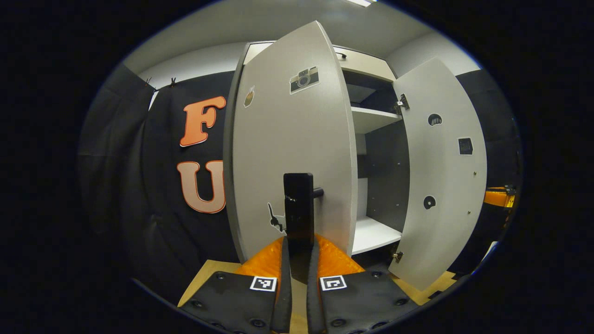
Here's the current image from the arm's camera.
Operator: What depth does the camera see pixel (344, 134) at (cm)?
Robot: Approximately 14.1 centimetres.
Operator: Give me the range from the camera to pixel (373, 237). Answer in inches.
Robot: Approximately 15.3 inches.
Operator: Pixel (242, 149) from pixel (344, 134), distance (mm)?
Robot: Approximately 187 millimetres.
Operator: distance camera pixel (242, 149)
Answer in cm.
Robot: Approximately 25.7 centimetres.
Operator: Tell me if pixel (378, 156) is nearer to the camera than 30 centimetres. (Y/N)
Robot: N.
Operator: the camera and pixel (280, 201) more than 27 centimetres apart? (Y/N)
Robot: N.
